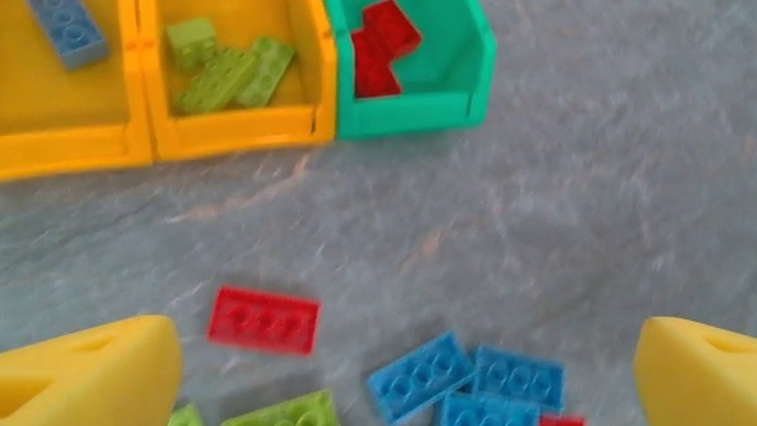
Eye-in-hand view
Which way in the frame, right or left, does the blue brick at pixel (x=65, y=23) need to be nudged to align with the gripper?
Answer:
right
Getting the blue brick at pixel (x=65, y=23) to the green bin at pixel (x=413, y=110) means moving it which way on screen, right or left?
Answer:
right
Which vertical direction in the frame gets the blue brick at pixel (x=65, y=23) over to the green bin at pixel (x=413, y=110)?
Answer:
down
